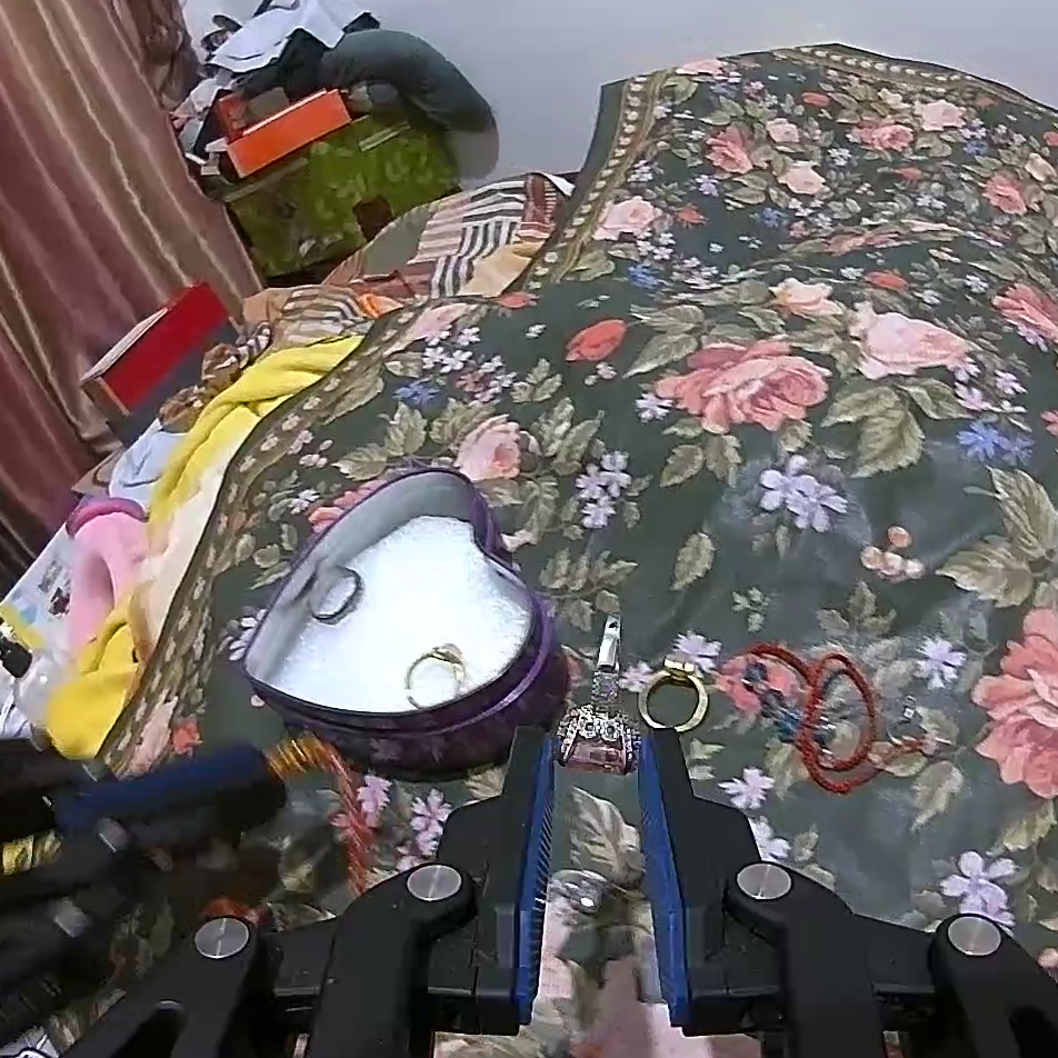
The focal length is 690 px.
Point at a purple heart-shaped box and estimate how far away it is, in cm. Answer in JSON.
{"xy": [406, 627], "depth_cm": 21.2}
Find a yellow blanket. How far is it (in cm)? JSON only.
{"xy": [206, 471], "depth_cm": 40.8}
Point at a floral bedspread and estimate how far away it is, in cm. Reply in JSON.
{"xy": [1049, 516], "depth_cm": 18.1}
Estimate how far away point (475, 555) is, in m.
0.223
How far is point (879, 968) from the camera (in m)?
0.065
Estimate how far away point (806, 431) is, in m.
0.222
